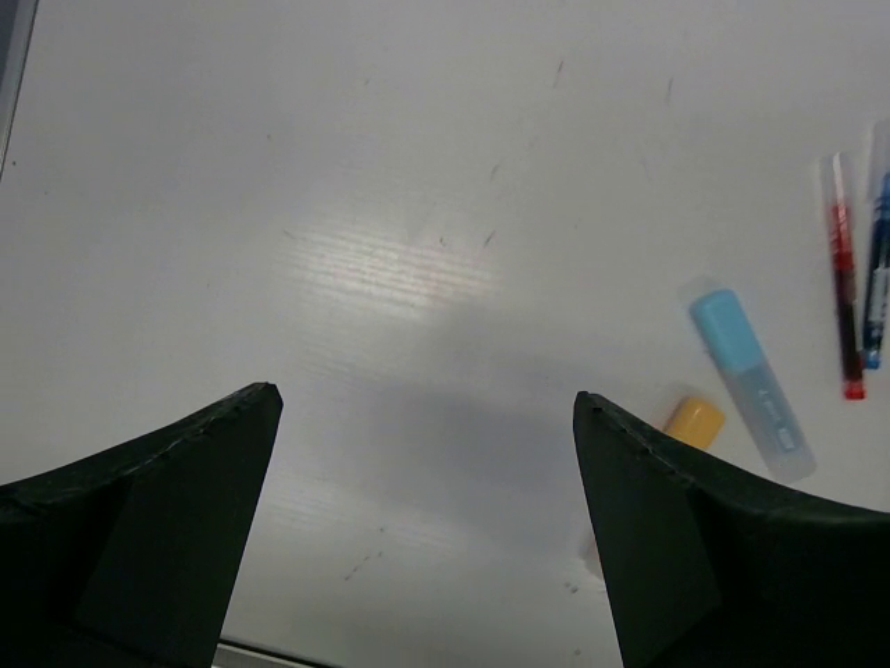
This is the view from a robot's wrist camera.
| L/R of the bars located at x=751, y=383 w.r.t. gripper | right |
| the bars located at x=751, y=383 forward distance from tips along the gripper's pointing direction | 9 cm |
